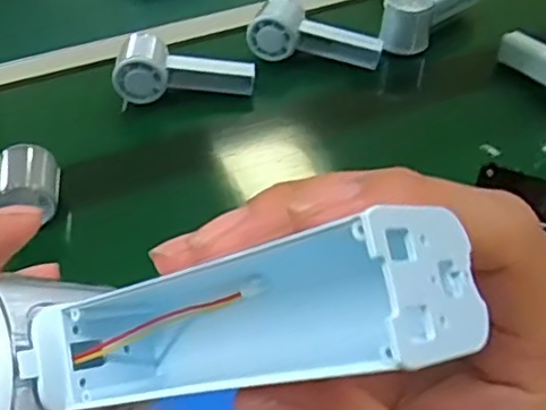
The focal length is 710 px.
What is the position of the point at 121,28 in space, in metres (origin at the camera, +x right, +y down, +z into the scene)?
(-0.195, -0.228, 0.900)

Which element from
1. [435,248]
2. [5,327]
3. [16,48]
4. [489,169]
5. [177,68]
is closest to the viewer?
[435,248]

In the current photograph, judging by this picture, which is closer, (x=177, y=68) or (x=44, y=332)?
(x=44, y=332)

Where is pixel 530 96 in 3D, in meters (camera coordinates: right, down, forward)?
(0.279, -0.118, 0.805)

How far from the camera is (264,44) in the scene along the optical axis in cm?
81.0

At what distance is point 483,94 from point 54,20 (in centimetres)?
55.0

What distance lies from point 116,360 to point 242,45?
2.215 feet

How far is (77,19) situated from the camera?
91.4 cm

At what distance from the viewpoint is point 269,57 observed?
817 mm

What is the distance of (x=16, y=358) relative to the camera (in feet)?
0.54

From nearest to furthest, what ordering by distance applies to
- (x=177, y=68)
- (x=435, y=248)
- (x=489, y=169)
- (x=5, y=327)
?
(x=435, y=248) < (x=5, y=327) < (x=489, y=169) < (x=177, y=68)

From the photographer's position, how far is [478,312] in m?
0.13

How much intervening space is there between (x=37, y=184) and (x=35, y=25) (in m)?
0.38

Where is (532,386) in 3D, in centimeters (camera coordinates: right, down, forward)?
(5.9, 4.2, 17.0)

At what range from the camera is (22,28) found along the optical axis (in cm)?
89.8

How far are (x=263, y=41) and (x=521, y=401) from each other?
2.241ft

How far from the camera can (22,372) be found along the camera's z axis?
16.3 centimetres

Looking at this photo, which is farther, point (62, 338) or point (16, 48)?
point (16, 48)

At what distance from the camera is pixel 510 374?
0.17 metres

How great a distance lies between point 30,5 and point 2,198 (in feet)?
1.43

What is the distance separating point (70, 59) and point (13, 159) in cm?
21.5

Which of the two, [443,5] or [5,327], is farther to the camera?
[443,5]

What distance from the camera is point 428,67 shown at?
0.92m
